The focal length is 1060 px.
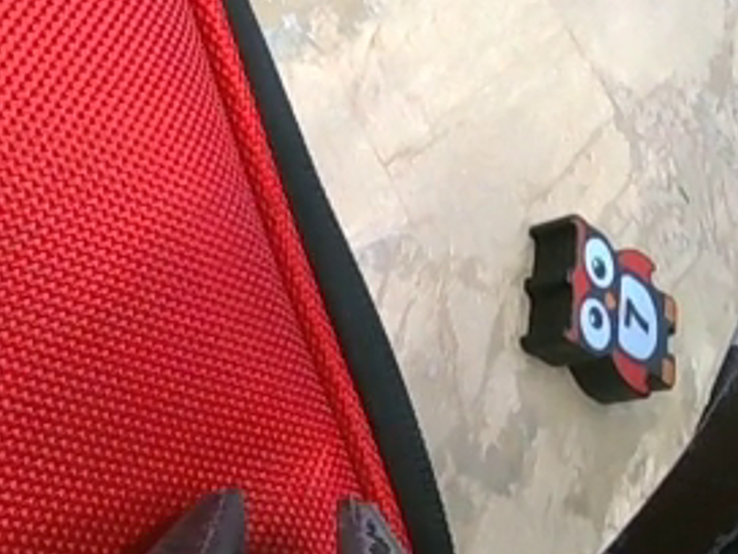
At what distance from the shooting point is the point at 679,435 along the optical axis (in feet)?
1.38

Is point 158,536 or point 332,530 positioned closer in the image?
point 158,536

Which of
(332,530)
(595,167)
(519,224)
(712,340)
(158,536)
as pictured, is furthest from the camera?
(712,340)

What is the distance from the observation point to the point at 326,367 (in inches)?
6.37

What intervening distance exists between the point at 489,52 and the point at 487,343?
10.7cm

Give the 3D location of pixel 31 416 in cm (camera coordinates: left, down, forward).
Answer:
(4.0, 1.7, 12.4)

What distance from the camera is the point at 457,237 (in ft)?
1.13

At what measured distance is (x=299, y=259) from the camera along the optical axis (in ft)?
0.53

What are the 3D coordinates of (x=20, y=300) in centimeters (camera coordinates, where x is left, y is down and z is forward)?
(4.2, 0.3, 12.6)

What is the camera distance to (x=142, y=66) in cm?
14.7

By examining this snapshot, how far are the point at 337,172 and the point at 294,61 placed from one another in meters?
0.03

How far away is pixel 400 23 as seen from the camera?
0.35m

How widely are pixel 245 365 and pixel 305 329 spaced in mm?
14

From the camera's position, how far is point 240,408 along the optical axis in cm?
14.8

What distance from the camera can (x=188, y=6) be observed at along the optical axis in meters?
0.16

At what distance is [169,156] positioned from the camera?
147mm

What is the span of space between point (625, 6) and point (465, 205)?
0.534ft

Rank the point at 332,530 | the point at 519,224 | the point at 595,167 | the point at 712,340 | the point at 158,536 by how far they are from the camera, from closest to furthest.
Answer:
the point at 158,536
the point at 332,530
the point at 519,224
the point at 595,167
the point at 712,340

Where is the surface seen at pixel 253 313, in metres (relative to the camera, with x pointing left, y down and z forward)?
(0.017, 0.005, 0.154)

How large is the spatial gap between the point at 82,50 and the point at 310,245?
4.5 cm

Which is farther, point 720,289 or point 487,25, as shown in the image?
point 720,289

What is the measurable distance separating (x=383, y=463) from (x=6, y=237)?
70mm

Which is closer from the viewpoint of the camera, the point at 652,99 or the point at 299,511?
the point at 299,511
